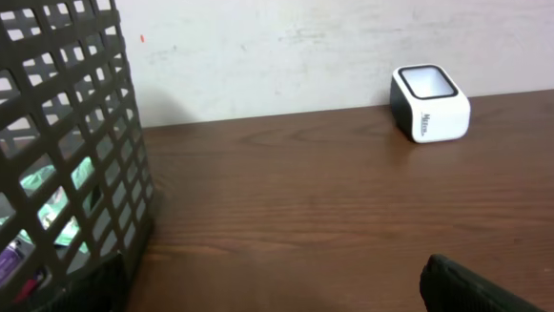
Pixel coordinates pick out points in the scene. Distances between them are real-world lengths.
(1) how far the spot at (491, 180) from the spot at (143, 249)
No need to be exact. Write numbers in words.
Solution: forty-three centimetres
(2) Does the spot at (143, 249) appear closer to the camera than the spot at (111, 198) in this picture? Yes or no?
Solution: no
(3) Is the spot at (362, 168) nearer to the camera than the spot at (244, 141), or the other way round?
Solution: the spot at (362, 168)
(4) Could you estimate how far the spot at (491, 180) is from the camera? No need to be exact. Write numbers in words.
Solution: thirty-nine centimetres
